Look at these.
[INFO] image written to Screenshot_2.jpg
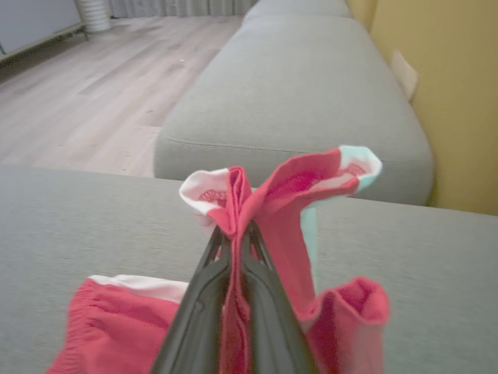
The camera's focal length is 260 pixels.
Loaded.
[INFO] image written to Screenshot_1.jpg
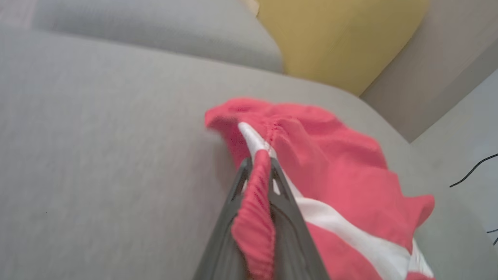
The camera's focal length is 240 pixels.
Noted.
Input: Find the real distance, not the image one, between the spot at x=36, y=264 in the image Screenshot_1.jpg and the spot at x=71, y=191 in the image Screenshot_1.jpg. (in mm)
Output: 43
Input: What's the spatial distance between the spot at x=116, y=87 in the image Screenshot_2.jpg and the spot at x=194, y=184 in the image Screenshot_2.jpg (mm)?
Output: 1814
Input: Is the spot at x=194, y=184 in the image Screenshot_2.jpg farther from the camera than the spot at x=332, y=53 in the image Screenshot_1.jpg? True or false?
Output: false
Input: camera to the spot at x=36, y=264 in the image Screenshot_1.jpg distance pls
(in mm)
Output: 114
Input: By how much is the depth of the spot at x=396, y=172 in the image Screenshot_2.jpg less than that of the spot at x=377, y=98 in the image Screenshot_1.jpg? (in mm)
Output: 347
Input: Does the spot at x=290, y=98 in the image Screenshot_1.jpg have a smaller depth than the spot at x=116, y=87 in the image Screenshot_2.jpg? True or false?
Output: true
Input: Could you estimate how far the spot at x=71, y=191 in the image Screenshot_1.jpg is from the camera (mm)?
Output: 143
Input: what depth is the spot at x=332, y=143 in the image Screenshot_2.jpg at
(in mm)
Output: 471
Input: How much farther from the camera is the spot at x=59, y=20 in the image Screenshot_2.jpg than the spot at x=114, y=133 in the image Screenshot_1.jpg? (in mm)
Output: 1990
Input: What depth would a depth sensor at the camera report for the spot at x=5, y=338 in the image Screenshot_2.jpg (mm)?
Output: 185
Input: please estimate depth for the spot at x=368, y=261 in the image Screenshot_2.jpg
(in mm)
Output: 253
